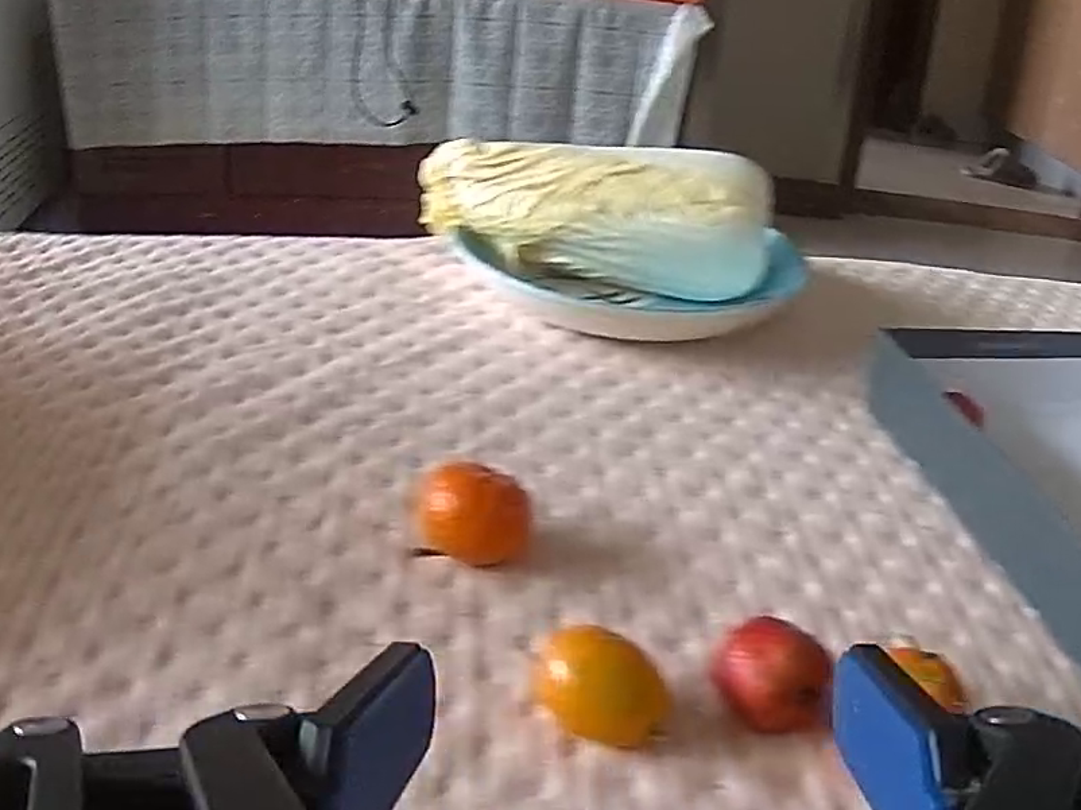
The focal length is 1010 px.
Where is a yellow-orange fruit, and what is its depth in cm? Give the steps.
Position in the image: (597, 685)
Edges: (535, 665), (670, 710)
Apparent size = √((670 - 535)² + (710 - 665)²) = 142 px
True size ≈ 4.1 cm
Depth = focal length × true size / apparent size = 1010 × 4.1 / 142 = 29.2 cm
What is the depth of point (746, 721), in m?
0.297
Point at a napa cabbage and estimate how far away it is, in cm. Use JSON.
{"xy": [597, 212], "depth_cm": 53.7}
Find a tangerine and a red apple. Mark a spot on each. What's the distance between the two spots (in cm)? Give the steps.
Tangerine: at (475, 512), depth ≈ 34.2 cm
Red apple: at (771, 674), depth ≈ 28.9 cm
Gap across the image ≈ 10.5 cm
Depth gap = 34.2 - 28.9 = 5.3 cm
Total distance = √(gap across the image² + depth gap²) = √(10.5² + 5.3²) = 11.8 cm
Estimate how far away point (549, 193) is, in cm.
53.9
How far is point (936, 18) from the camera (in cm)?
342.1
